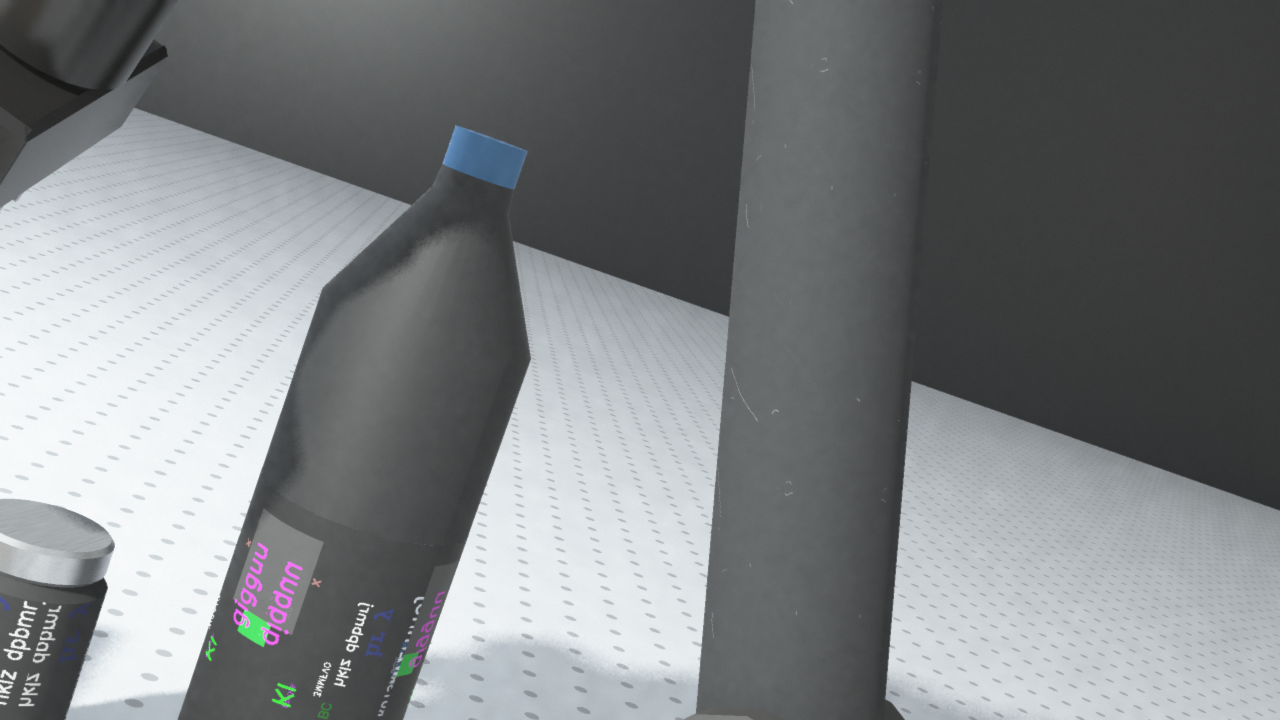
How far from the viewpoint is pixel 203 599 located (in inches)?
35.28

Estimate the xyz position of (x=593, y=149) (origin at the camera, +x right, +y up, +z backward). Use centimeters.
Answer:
(-11.8, 53.6, -395.8)

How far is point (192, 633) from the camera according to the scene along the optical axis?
0.843 m

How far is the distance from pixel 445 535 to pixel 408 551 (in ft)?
0.057

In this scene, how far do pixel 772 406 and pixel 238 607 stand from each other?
0.325 m

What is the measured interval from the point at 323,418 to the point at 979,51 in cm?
364.7

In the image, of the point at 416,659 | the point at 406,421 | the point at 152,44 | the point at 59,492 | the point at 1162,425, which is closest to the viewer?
the point at 152,44

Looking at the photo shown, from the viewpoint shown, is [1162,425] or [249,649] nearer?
[249,649]

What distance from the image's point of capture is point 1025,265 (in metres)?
4.111

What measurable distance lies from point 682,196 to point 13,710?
3.460 meters

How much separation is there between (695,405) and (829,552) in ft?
6.449

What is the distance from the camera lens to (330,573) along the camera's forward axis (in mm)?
595

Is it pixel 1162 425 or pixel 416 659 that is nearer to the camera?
pixel 416 659

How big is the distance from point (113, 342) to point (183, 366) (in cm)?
6.6

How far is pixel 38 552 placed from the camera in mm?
592

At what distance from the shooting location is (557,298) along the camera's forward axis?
3058 mm

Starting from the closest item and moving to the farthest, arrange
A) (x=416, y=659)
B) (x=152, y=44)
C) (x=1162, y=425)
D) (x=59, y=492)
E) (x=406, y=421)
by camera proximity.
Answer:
(x=152, y=44) → (x=406, y=421) → (x=416, y=659) → (x=59, y=492) → (x=1162, y=425)

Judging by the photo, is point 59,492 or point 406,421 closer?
point 406,421

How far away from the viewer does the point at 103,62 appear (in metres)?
0.483

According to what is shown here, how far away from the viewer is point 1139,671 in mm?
1609

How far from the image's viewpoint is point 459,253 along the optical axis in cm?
59.7

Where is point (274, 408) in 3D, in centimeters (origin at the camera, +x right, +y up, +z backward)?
(-32.7, -4.3, -139.3)

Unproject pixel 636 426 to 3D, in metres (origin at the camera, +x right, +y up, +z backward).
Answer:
(-0.004, -0.084, -1.965)
